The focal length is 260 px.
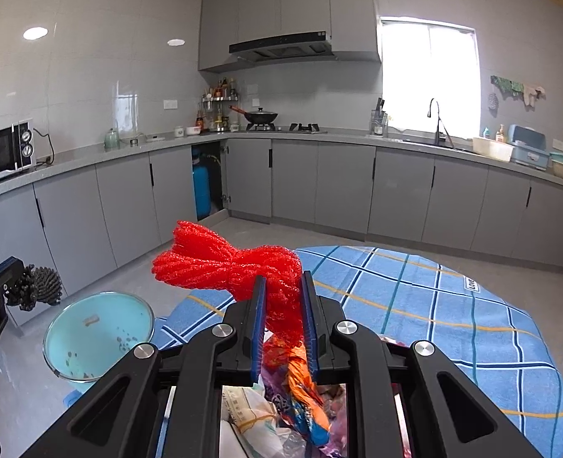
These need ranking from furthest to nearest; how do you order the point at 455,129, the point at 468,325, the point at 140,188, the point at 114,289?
1. the point at 455,129
2. the point at 140,188
3. the point at 114,289
4. the point at 468,325

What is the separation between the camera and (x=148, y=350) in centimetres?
6.6

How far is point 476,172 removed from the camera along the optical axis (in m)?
1.357

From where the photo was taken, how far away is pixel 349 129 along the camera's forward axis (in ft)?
7.082

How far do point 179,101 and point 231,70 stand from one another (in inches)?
28.38

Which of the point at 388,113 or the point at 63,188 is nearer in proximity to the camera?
the point at 63,188

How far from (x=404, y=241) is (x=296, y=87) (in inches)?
67.59

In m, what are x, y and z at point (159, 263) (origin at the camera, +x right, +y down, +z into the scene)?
(-0.078, 0.023, 0.152)

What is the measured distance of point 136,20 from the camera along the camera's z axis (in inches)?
53.51

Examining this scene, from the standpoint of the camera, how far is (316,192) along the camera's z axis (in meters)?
1.938

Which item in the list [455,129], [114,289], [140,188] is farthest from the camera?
[455,129]

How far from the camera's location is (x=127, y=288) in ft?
4.296

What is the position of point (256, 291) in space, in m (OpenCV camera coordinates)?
(-0.010, 0.026, 0.104)

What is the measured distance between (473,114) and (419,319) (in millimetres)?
2237

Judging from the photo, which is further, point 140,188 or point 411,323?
point 140,188

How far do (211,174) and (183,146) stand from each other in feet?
1.807

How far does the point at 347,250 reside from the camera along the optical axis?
546mm

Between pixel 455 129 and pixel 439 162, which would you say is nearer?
pixel 439 162

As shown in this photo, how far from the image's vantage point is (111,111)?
1519 millimetres

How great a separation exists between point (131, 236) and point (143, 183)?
1.124ft

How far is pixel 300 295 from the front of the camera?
4.51 inches

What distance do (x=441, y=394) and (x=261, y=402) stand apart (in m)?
0.200

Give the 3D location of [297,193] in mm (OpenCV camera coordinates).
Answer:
(128, -278, 2011)
